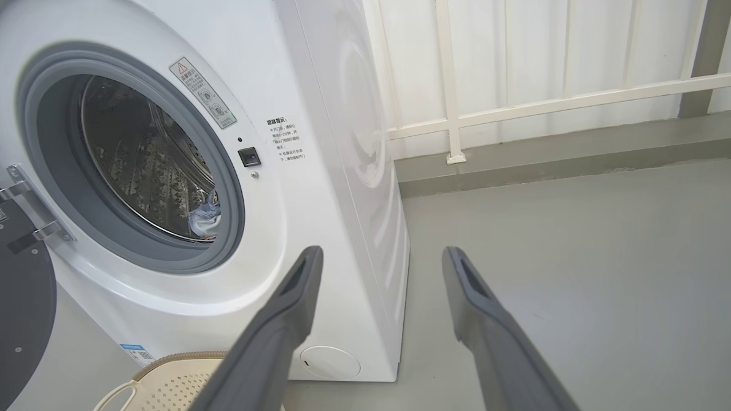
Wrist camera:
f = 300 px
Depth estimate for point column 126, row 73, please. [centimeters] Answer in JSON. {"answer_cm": 32.2}
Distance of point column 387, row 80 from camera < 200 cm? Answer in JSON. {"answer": true}
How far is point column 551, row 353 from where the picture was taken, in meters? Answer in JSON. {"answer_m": 0.504}
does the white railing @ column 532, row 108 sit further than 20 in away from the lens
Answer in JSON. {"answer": true}
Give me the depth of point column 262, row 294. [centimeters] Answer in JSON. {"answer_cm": 44.9}
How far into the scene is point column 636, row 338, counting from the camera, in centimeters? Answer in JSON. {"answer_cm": 48.5}
